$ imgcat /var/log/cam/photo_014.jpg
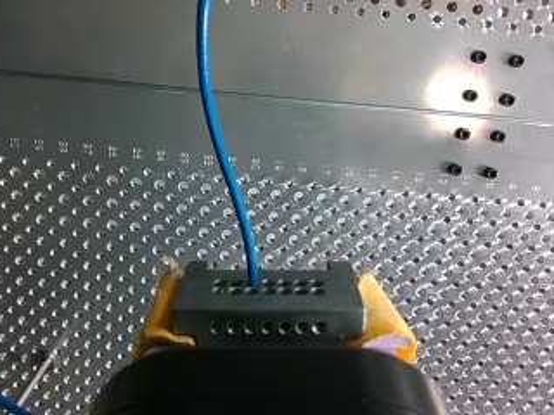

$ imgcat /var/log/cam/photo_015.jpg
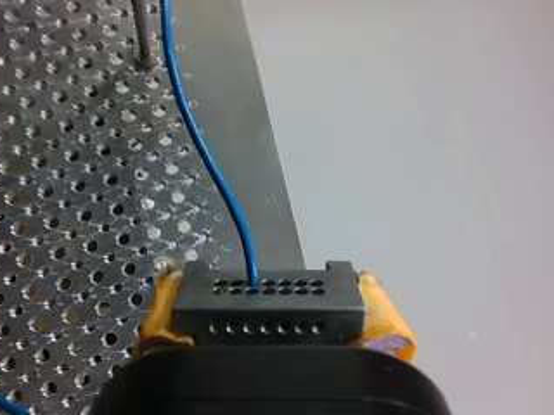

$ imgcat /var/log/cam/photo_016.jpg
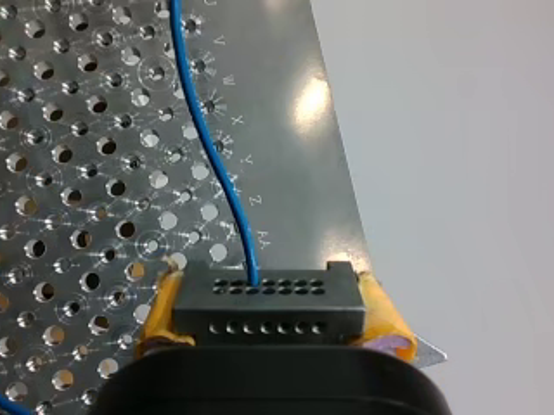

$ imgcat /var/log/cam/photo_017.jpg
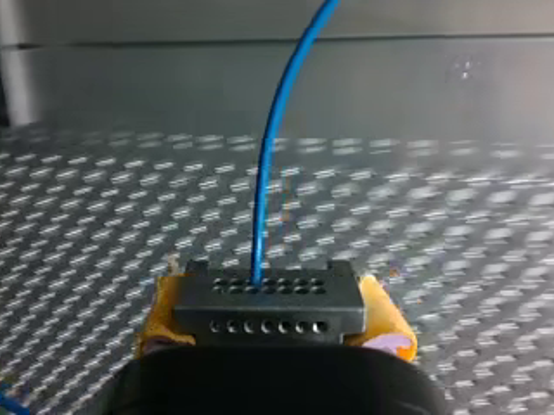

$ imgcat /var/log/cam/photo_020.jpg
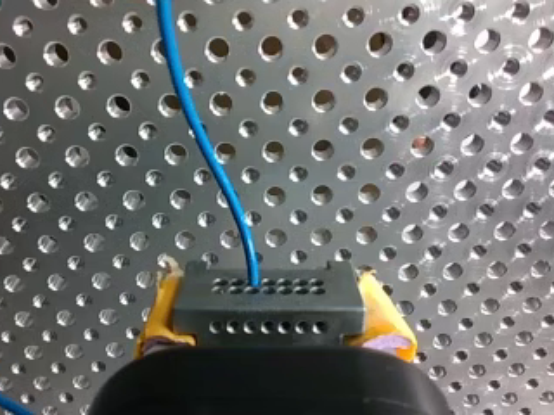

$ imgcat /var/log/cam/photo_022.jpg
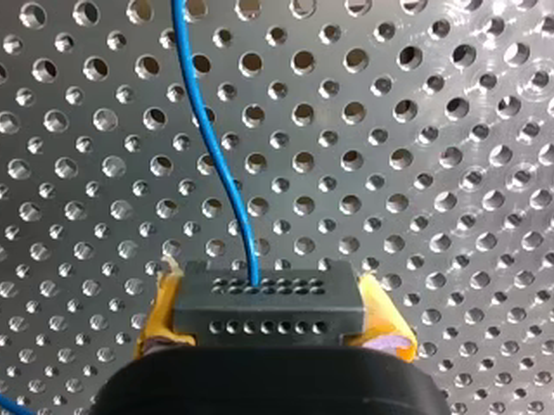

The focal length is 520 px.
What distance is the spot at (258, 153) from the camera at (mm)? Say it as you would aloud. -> two hundred seventeen millimetres
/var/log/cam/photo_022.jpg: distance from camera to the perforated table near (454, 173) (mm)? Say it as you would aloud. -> two hundred twenty-two millimetres
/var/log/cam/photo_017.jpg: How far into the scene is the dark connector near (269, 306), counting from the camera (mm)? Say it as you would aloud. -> one hundred ten millimetres
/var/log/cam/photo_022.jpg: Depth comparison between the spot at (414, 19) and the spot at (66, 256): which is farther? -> the spot at (66, 256)
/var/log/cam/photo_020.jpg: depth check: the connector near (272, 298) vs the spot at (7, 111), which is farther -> the spot at (7, 111)
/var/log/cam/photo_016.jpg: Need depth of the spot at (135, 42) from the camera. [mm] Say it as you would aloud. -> two hundred forty-nine millimetres
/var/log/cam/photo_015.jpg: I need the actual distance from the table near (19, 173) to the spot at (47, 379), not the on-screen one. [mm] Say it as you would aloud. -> one hundred twenty-nine millimetres
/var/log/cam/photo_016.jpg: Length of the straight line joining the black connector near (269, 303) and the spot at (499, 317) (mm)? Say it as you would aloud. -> two hundred fourteen millimetres
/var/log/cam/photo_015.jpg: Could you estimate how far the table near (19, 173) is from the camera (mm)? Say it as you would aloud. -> three hundred twenty-six millimetres
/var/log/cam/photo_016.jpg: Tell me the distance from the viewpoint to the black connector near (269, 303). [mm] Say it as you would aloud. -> one hundred eight millimetres
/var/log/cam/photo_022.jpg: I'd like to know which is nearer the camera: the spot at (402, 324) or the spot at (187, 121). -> the spot at (402, 324)
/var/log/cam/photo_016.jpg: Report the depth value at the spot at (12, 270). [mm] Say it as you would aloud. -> two hundred thirty millimetres
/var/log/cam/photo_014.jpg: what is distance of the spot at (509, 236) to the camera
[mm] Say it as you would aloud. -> four hundred sixty-six millimetres
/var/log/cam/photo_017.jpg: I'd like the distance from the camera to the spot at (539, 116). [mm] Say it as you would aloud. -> two hundred sixty-one millimetres
